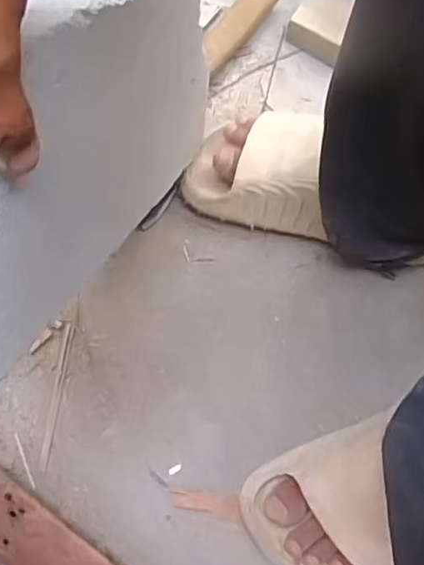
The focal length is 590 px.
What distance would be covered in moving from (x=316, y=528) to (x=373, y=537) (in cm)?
4.7

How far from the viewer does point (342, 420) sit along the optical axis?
1.935 feet

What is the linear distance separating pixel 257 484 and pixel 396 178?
296 mm

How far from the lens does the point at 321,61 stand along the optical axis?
707 mm

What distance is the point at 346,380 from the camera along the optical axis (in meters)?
0.60

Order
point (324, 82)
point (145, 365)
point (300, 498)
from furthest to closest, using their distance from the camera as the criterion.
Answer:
point (324, 82), point (145, 365), point (300, 498)

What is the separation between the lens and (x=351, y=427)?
22.87 inches

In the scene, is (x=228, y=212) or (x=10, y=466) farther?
(x=228, y=212)

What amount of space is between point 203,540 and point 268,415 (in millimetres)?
133

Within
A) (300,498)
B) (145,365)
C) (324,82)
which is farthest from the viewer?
(324,82)

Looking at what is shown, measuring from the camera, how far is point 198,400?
586 millimetres

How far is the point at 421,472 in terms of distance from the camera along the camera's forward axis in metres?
0.43

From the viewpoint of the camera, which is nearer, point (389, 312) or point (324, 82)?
point (389, 312)

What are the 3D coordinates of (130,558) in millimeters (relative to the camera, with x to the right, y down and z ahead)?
(-76, 256, 537)

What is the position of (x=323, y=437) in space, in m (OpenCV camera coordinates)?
(0.104, 0.146, 0.560)

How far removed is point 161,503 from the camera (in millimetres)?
552

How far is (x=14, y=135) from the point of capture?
25.3 cm

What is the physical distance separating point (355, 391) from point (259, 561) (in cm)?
18.8

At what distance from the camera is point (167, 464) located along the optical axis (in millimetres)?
565

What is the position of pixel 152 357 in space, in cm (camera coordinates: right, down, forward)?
(-6.0, 7.6, 59.2)

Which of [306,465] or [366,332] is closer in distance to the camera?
[306,465]

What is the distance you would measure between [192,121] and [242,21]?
8.01 inches

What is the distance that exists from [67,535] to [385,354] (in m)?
0.35
